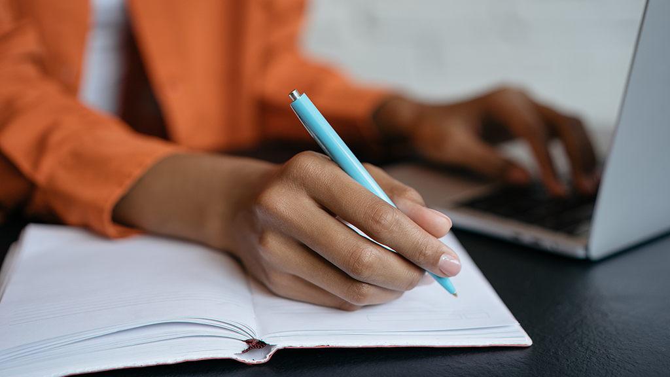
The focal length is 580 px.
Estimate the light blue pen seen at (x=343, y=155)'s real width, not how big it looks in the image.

approx. 0.009 metres

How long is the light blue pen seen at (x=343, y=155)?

approx. 0.141 metres

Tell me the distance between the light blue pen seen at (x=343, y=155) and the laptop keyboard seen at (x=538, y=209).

approx. 0.226 metres

